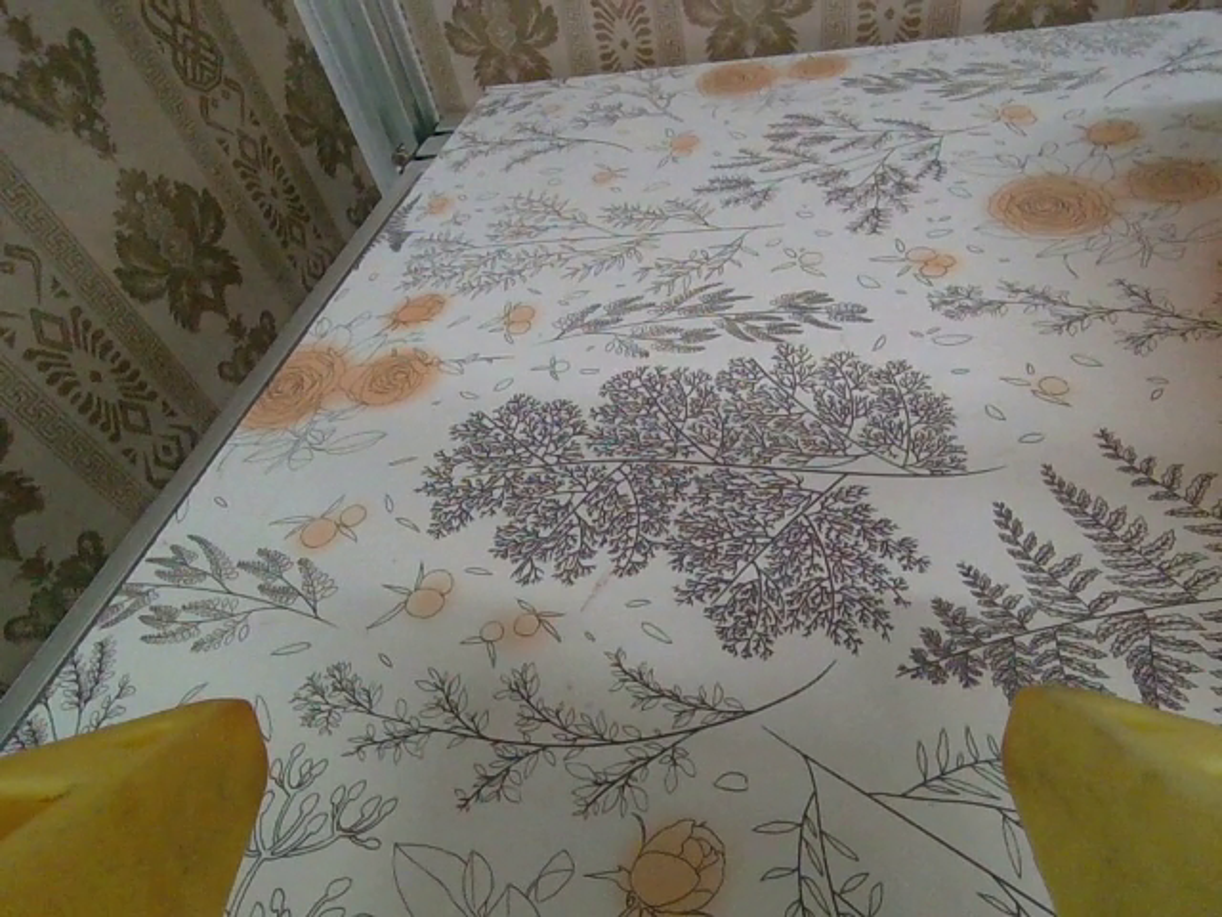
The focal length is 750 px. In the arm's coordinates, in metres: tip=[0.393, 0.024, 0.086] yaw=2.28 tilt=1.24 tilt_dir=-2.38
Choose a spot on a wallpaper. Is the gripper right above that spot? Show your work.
Wallpaper: at (184, 176)
Spot straight below the gripper: (692, 887)
Error right in the picture ≈ -0.204 m
Error up in the picture ≈ 0.284 m
Picture right, in the arm's axes = (cos(yaw), sin(yaw)) = (cos(2.28), sin(2.28)) = (-0.651, 0.759)
Picture up, in the arm's axes = (-sin(yaw), cos(yaw)) = (-0.759, -0.651)
Move = error right × picture right + error up × picture up = -0.204 × (-0.651, 0.759) + 0.284 × (-0.759, -0.651) = (-0.083, -0.340) m
New position = tip + move = (0.393, 0.024) + (-0.083, -0.340) = (0.310, -0.316) m
Distance to move = √((-0.083)² + (-0.340)²) = 0.350 m
Lined up (within 0.02 m)? 0.350 ≥ 0.02, so no
